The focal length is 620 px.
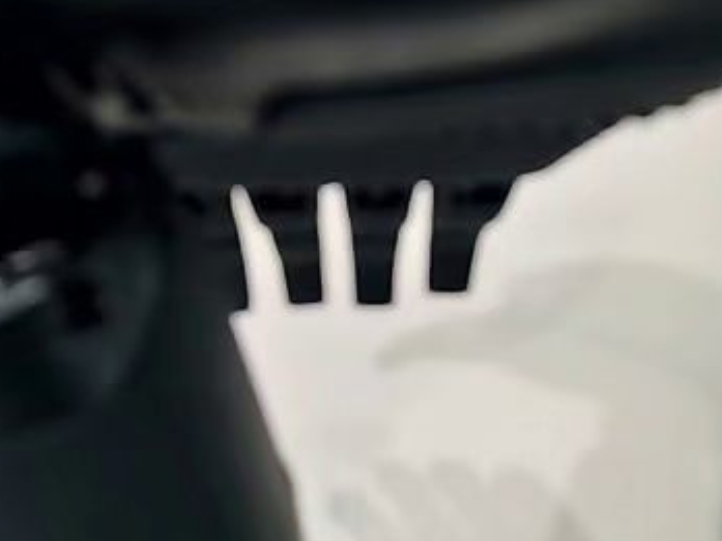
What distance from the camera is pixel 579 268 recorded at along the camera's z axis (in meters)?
0.261

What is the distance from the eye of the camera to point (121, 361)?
0.064 m

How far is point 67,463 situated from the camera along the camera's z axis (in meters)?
0.064

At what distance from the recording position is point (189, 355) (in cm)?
7.2

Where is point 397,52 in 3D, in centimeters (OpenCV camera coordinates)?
(0.3, -1.8, 5.2)

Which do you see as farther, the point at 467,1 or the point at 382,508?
the point at 382,508

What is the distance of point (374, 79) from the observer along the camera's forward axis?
0.054 metres

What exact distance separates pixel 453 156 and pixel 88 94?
0.118 ft

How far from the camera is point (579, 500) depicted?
0.220 meters

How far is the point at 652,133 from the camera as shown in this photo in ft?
0.947

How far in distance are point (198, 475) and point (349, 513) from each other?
0.184m

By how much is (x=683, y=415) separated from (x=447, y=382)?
3.61 inches

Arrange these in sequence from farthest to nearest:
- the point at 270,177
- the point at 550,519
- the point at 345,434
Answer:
the point at 345,434
the point at 550,519
the point at 270,177

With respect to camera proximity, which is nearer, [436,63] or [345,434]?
[436,63]

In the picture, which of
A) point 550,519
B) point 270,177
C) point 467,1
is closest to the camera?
point 467,1

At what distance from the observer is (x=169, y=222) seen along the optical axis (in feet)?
0.223

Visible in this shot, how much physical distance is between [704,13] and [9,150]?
0.193 feet

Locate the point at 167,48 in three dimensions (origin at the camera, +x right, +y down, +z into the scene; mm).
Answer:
(-15, -17, 51)

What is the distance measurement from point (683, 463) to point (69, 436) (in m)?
0.238

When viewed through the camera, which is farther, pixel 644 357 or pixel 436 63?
pixel 644 357

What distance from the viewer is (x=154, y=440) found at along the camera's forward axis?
0.225ft

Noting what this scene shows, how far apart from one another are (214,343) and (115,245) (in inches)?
0.74

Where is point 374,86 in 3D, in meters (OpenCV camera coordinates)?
(0.001, -0.016, 0.054)
